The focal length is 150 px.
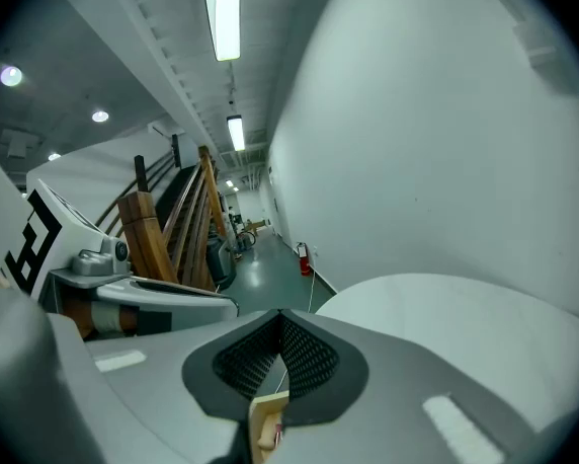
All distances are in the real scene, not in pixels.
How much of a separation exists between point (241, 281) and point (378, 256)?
204.5 cm

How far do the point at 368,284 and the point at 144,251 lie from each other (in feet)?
3.550

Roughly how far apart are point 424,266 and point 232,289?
7.243ft

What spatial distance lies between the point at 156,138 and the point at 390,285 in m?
5.060

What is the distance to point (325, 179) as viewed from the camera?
1174 millimetres

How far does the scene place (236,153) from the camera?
3.196m

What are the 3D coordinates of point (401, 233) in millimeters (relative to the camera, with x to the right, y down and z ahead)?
(499, 4, 605)

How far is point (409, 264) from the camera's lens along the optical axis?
0.582 meters

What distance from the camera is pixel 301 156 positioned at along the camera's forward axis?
151.7 centimetres

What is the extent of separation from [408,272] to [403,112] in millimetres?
656

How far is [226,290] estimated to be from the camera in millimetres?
2078

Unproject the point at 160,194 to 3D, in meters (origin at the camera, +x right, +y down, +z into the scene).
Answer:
(-2.988, -0.909, 2.871)

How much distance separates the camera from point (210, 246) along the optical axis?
1976 mm

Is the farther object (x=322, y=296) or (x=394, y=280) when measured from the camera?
(x=322, y=296)

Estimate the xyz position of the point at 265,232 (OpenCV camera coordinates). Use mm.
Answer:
(-717, 13, 4586)

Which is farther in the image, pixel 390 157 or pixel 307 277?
pixel 307 277

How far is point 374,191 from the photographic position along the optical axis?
71.8 cm

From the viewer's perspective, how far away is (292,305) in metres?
1.538

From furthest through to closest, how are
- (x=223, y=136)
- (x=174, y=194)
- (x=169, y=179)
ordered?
(x=169, y=179) > (x=174, y=194) > (x=223, y=136)

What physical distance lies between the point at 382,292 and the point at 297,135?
5.228ft

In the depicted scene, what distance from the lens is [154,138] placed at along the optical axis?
2.697 m

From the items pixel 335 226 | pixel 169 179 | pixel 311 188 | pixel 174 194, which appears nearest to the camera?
pixel 335 226

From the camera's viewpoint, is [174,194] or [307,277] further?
[174,194]
